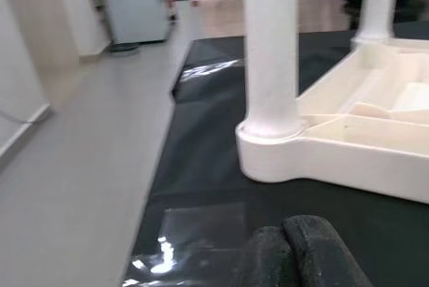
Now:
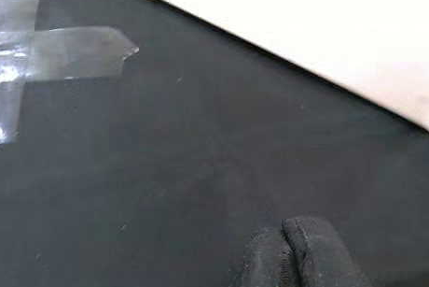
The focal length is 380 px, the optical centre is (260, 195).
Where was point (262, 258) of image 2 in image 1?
on the gripper
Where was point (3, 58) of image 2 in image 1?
hidden
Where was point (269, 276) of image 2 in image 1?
on the gripper
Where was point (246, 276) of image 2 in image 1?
on the gripper
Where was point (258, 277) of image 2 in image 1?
on the gripper
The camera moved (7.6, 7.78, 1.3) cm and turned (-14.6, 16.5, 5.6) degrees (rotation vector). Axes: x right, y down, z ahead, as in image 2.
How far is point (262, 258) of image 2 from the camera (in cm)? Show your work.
Same point in image 1: it moves with the camera, so can't triangulate
Depth by eye ≈ 7.1 cm
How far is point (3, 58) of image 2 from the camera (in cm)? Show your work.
Same point in image 1: hidden, so can't triangulate
Depth by eye ≈ 21.8 cm
